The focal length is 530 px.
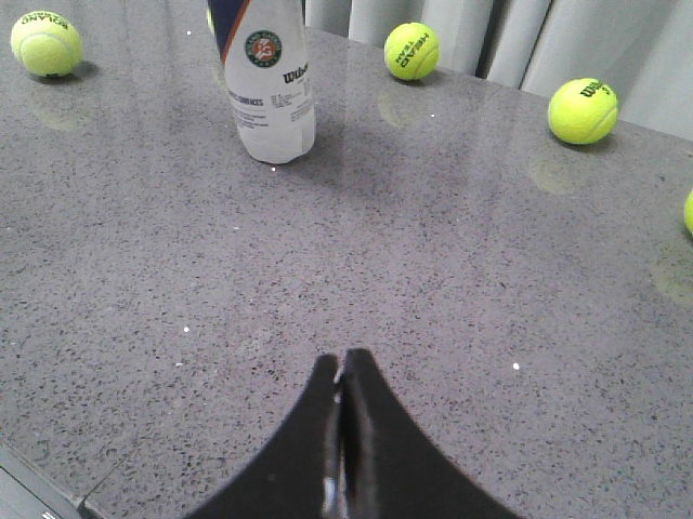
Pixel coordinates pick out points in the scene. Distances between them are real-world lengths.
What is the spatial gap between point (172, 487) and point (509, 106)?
54.5 centimetres

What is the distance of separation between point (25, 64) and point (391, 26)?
0.458 metres

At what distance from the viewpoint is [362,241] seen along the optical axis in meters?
0.425

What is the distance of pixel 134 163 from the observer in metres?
0.479

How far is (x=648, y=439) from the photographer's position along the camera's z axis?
312mm

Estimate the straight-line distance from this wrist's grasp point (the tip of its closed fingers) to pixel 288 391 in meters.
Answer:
0.209

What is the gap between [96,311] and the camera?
34.9 centimetres

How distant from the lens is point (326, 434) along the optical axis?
8.1 cm

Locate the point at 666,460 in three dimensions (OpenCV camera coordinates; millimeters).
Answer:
(182, 120, 303)

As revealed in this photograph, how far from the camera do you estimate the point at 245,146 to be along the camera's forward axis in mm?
498

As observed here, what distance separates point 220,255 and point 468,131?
321 millimetres

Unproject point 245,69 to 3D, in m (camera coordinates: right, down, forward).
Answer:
(-0.078, -0.142, 0.429)

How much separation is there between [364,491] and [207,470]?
0.776ft

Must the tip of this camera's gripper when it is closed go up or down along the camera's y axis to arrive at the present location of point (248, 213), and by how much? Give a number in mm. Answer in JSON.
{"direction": "up", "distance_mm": 60}

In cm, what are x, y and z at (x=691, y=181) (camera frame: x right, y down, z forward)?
(35.0, -6.6, 54.1)

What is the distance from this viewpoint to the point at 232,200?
1.480 feet

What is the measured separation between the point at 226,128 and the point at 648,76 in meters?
0.491

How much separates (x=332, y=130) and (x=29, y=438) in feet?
1.267

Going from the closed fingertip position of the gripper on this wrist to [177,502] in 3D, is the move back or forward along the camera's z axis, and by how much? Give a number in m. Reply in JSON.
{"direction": "forward", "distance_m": 0.148}

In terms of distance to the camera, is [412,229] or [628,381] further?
[412,229]

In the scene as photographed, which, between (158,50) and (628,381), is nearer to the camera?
(628,381)

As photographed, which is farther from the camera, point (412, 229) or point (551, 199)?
point (551, 199)

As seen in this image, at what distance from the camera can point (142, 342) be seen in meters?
0.334

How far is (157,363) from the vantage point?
0.323 meters

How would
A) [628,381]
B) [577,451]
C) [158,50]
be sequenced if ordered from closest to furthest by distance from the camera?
1. [577,451]
2. [628,381]
3. [158,50]

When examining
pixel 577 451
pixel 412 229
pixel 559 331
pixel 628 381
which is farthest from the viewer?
pixel 412 229

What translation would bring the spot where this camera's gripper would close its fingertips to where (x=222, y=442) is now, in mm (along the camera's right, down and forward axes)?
(-68, 74, 173)
